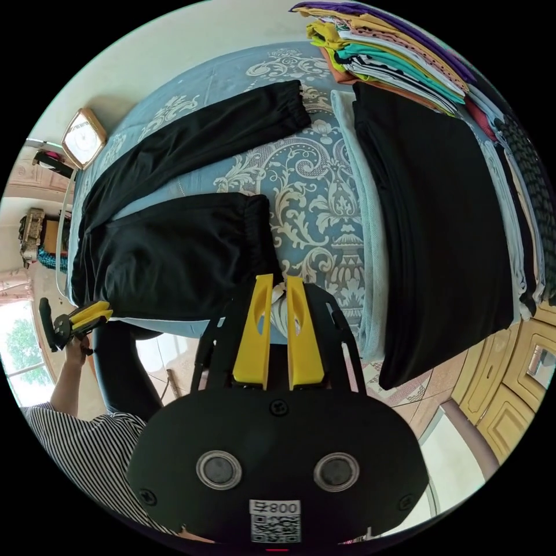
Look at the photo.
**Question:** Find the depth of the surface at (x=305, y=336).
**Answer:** Looks like 76 mm.

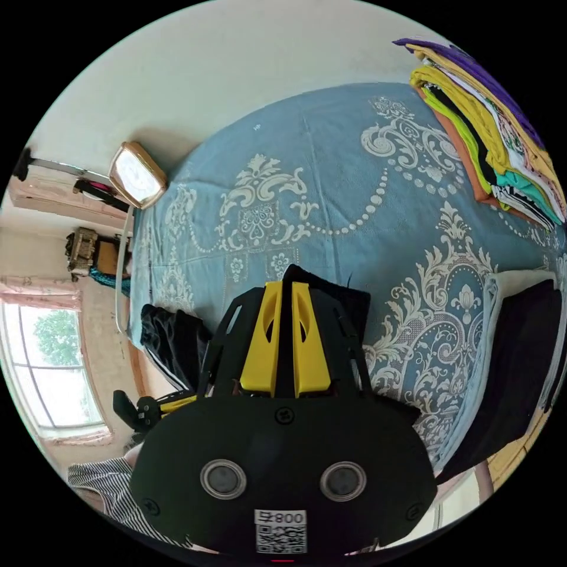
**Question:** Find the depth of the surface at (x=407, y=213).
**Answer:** Looks like 189 mm.

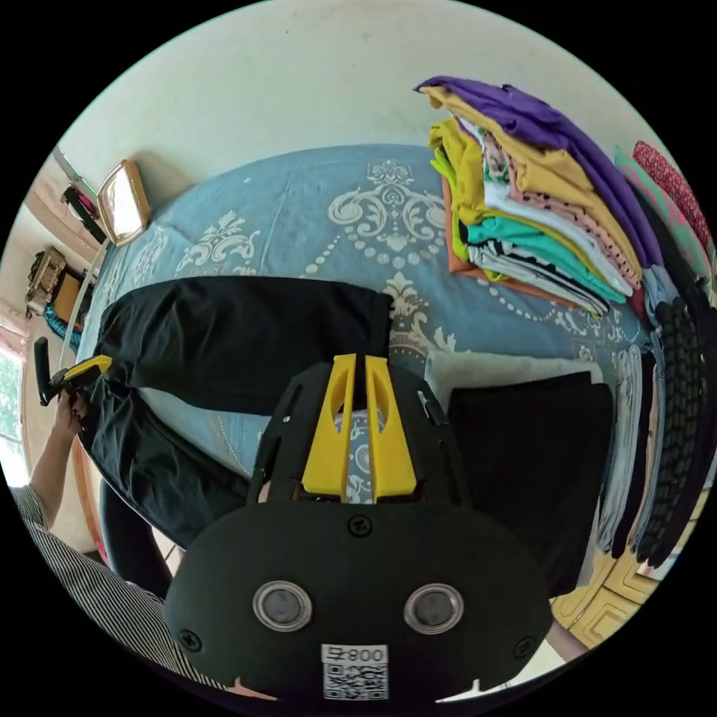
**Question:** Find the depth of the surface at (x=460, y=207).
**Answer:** Looks like 163 mm.

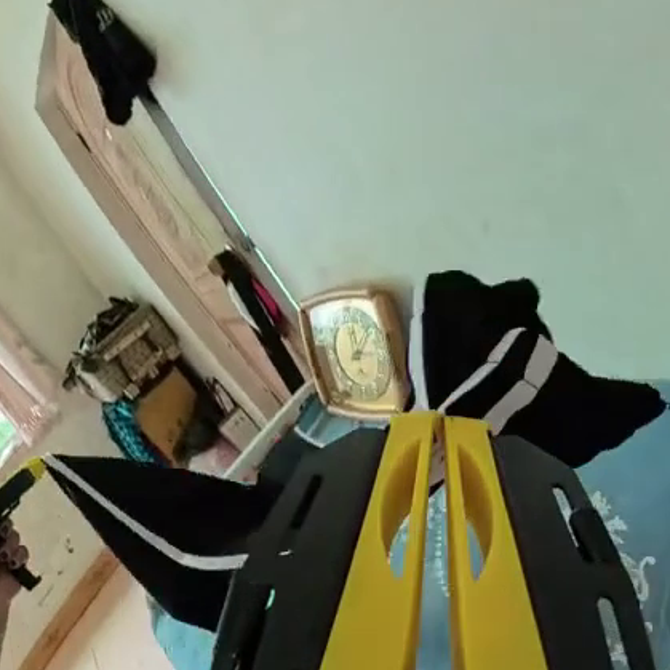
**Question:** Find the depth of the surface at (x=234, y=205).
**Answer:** Looks like 1272 mm.

